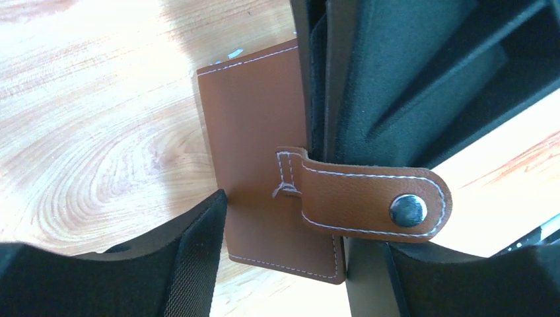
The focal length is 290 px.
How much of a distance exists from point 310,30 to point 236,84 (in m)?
0.059

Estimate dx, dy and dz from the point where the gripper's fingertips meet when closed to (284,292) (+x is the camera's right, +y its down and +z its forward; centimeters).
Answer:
(0.1, 6.6, 3.4)

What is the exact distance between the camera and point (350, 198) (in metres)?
0.080

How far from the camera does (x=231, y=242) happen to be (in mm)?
154

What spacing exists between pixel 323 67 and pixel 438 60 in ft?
0.102

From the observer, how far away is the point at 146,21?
5.69 inches

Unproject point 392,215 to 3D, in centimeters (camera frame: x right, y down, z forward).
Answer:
(3.0, 1.5, 7.8)

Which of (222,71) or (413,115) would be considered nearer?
(413,115)

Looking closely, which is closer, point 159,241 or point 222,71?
point 159,241

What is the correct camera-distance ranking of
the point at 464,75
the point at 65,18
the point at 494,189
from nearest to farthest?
the point at 464,75 → the point at 65,18 → the point at 494,189

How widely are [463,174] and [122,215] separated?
228mm

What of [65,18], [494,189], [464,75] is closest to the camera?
[464,75]

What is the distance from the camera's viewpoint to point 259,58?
12.2cm

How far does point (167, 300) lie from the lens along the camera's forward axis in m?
0.073

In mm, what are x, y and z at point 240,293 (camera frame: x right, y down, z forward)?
(-28, 81, 175)

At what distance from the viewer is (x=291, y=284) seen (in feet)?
0.603

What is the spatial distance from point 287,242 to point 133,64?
11.8 cm

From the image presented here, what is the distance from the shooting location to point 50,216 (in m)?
0.143

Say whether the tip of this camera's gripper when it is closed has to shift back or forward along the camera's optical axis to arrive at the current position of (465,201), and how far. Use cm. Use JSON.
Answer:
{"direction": "forward", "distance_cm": 6.5}

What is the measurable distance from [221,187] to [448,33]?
0.123 m

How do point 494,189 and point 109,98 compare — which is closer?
point 109,98

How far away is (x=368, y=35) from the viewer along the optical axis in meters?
0.064

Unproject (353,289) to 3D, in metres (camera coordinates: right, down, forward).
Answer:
(0.028, 0.053, 0.118)

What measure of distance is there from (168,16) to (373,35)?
0.407ft

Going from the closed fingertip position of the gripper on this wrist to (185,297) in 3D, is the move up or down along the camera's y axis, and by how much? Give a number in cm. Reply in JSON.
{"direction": "down", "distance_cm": 2.3}

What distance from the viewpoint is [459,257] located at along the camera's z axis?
0.065 meters

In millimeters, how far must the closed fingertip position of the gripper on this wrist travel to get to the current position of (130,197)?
82
